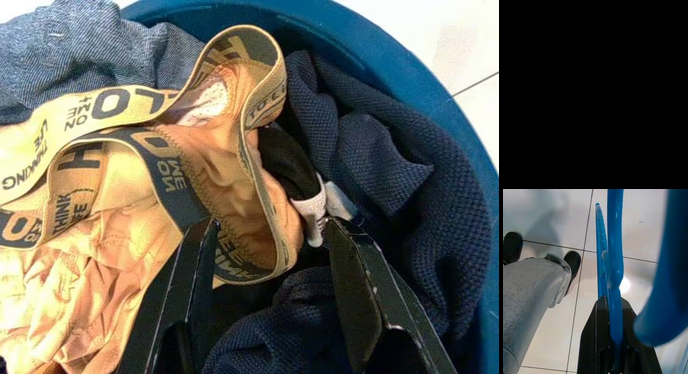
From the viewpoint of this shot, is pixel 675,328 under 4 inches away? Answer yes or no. Yes.
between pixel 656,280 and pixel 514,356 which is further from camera Pixel 514,356.
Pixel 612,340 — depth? About 2.7 inches.
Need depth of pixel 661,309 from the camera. About 2.6 inches.
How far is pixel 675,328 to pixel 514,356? About 4.1 inches.
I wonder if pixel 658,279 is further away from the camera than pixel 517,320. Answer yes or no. No.
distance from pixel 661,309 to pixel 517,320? About 4.1 inches.
